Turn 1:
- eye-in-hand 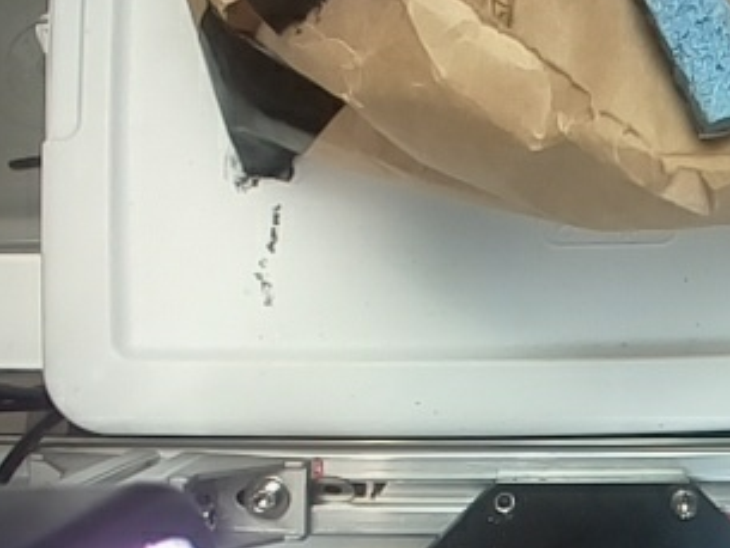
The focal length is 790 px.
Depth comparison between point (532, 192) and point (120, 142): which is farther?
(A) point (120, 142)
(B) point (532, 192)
A
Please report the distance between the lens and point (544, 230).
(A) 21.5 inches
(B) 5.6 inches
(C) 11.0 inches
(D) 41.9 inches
C
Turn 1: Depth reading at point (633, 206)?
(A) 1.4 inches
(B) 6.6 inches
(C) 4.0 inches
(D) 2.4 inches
B
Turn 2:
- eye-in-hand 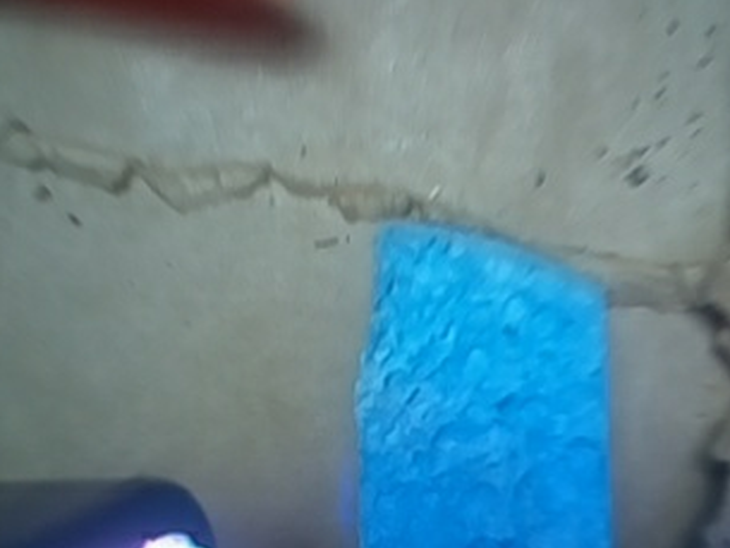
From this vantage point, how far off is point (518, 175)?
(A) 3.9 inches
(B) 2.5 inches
A
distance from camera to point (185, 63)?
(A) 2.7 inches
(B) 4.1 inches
B
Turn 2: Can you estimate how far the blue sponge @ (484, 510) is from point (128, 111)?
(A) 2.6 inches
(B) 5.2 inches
A
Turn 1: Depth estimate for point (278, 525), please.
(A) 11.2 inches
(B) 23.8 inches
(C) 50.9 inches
A
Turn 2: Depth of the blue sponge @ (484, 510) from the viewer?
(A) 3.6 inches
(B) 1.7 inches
A
